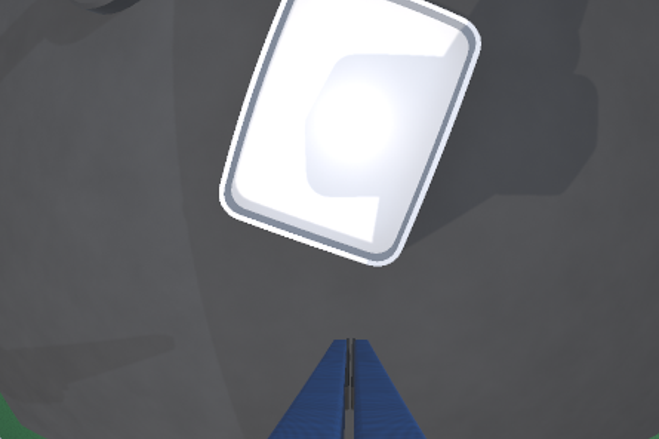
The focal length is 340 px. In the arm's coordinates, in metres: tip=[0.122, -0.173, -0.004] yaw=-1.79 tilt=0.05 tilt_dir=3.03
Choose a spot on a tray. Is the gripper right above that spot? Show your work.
Tray: pixel (347, 114)
Where the gripper would land: (352, 285)
Error right in the image ≈ -0.002 m
Error up in the image ≈ 0.095 m
Image right, in the arm's axes = (cos(yaw), sin(yaw)) = (cos(-1.79), sin(-1.79)) = (-0.217, -0.976)
Image up, in the arm's axes = (-sin(yaw), cos(yaw)) = (0.976, -0.217)
Move = error right · image right + error up · image up = -0.002 · (-0.217, -0.976) + 0.095 · (0.976, -0.217) = (0.093, -0.019) m
Goal = tip + move = (0.122, -0.173) + (0.093, -0.019) = (0.215, -0.192) m
Length of the move = √(0.093² + (-0.019)²) = 0.095 m
Lined up (within 0.02 m)? 0.095 ≥ 0.02, so no
